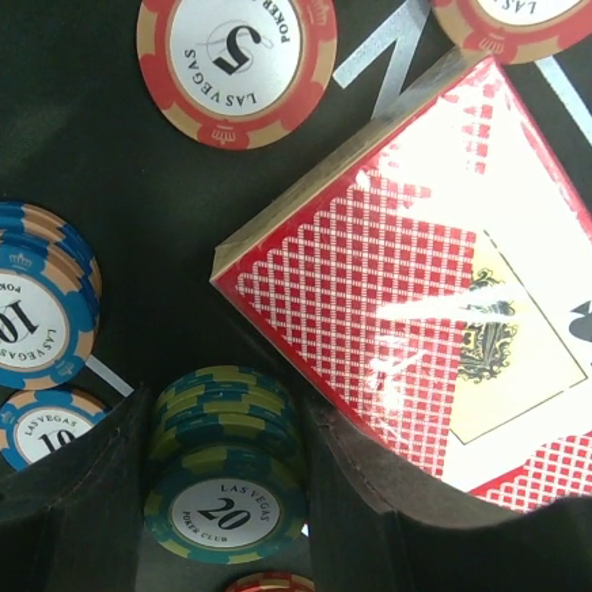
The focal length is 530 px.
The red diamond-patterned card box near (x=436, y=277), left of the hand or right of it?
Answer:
right
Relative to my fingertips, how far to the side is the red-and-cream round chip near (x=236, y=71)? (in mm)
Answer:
right: 2
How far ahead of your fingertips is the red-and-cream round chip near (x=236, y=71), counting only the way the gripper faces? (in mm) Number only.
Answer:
27
